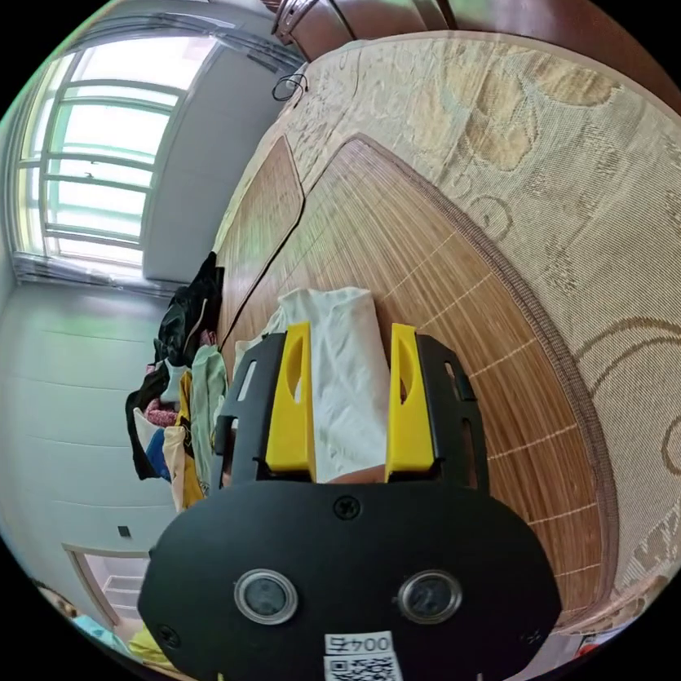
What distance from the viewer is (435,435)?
6.5 cm

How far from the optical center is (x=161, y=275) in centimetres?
201.3

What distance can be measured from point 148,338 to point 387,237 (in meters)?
2.769

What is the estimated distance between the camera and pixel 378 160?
26.7cm

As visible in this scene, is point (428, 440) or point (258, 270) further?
point (258, 270)

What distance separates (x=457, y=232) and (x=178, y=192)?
7.065 feet

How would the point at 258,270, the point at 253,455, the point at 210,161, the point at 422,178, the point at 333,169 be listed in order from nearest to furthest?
the point at 253,455 < the point at 422,178 < the point at 333,169 < the point at 258,270 < the point at 210,161

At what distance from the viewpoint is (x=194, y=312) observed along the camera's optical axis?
87.2cm

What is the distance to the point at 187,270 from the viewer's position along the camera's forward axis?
81.03 inches

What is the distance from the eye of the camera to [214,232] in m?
1.760

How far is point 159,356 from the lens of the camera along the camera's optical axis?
0.887 metres

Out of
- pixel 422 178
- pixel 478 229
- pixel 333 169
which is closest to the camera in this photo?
pixel 478 229

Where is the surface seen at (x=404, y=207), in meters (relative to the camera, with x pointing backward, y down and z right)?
(-0.232, -0.155, 0.075)

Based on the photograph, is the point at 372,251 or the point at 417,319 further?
the point at 372,251

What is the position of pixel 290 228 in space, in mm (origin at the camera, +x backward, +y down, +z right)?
(-453, -242, -110)

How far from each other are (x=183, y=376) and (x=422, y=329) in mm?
865

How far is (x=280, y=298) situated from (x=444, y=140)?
344 millimetres

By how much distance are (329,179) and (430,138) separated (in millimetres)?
232

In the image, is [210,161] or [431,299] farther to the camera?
[210,161]

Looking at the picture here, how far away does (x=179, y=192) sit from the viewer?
52.98 inches

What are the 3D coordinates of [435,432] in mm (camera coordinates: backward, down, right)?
(-66, 30, 30)

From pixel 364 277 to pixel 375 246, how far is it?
42mm

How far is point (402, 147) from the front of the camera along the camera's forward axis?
22.8 centimetres
